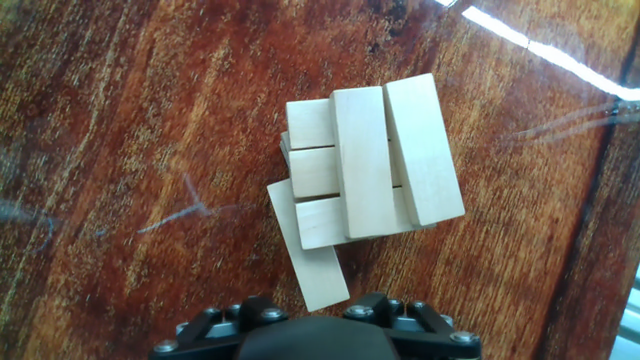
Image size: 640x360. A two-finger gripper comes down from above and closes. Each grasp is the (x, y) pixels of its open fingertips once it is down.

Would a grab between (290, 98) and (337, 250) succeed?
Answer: Yes

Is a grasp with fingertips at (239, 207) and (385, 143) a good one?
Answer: No

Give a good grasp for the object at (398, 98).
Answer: [[317, 91], [360, 244]]

